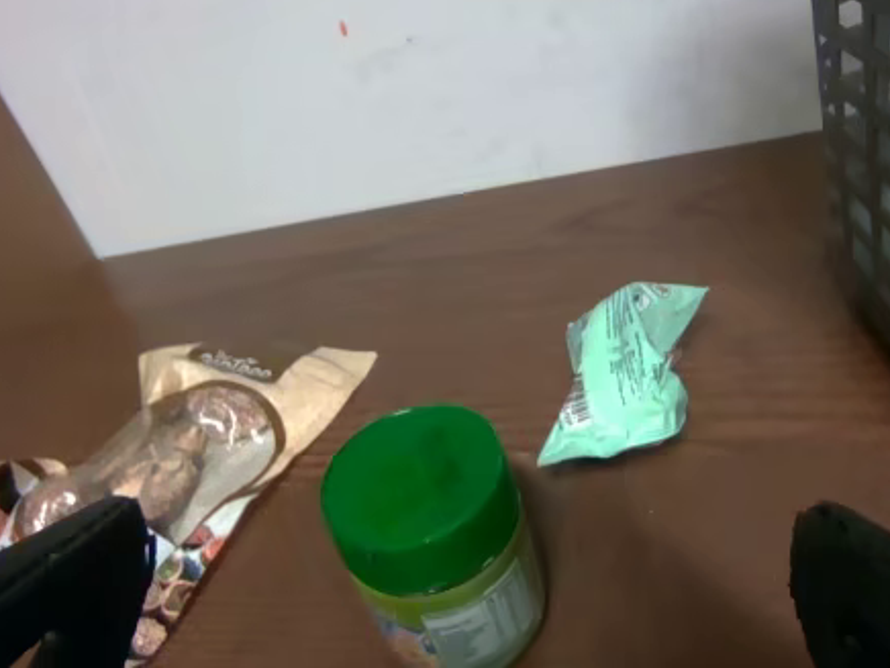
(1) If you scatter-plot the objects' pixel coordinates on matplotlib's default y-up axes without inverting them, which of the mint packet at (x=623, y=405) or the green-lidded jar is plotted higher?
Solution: the green-lidded jar
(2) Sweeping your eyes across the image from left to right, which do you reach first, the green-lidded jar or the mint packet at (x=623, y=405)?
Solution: the green-lidded jar
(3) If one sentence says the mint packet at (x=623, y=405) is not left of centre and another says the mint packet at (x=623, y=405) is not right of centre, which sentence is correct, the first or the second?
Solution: the first
